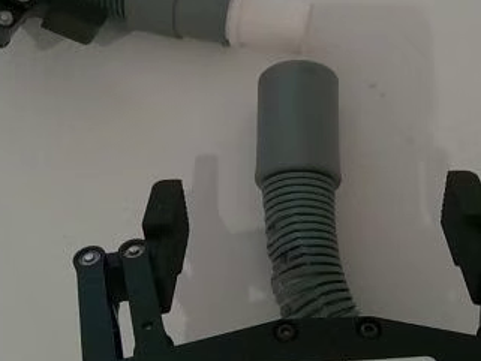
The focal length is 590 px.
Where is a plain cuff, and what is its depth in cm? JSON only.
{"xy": [298, 116], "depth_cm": 16.7}
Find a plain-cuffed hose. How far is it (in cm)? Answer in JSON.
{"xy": [304, 244], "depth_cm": 14.9}
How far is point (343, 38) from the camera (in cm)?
20.5
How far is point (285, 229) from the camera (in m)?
0.151
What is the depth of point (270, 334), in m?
0.114
